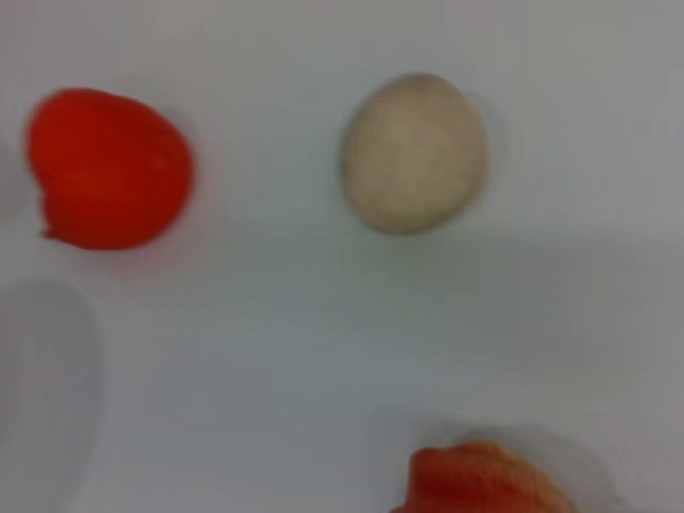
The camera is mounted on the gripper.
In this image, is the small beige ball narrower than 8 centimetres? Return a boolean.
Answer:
True
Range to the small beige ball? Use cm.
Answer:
22.9 centimetres
